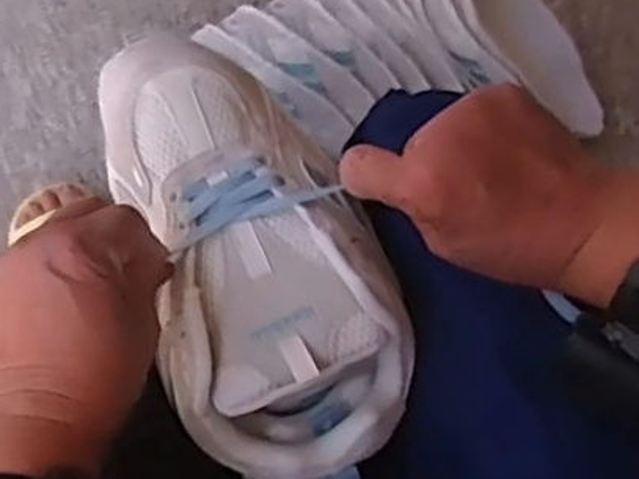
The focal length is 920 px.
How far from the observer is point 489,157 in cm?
38.0

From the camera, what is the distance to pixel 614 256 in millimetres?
369

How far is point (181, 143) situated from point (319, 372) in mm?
134

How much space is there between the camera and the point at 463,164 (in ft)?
1.23

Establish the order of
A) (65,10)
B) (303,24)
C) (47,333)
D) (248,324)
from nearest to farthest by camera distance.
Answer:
1. (47,333)
2. (248,324)
3. (303,24)
4. (65,10)

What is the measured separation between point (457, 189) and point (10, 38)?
79.0 cm

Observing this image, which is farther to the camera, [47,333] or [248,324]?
[248,324]

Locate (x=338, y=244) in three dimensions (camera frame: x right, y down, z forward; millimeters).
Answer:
(8, 2, 409)

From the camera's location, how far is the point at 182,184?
43.8cm

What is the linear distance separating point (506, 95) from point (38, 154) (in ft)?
2.24

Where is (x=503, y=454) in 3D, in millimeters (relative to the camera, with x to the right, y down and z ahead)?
(84, 99, 425)

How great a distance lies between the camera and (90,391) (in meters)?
0.35

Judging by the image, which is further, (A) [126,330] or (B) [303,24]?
(B) [303,24]

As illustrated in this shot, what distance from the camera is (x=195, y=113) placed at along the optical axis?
1.452 feet

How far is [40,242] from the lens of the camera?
35.8 cm

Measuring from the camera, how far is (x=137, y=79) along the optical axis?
450mm

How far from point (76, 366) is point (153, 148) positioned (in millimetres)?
140

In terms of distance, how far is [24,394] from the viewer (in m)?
0.34

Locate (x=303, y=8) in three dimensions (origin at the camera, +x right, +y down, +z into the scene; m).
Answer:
(-0.016, -0.225, 0.905)

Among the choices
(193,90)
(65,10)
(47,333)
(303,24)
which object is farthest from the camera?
(65,10)

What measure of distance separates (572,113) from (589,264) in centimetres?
65.1

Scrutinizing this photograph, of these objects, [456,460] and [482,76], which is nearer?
[456,460]

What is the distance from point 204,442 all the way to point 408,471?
0.10m
